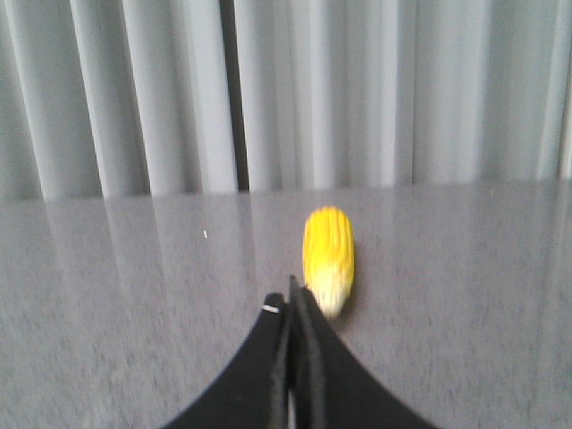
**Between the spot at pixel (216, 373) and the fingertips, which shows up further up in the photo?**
The fingertips.

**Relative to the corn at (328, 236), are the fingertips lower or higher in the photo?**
Lower.

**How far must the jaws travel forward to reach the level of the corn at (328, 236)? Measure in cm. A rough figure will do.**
Around 29 centimeters.

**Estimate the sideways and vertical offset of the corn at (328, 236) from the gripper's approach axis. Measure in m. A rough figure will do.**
0.04 meters to the right, then 0.11 meters down.

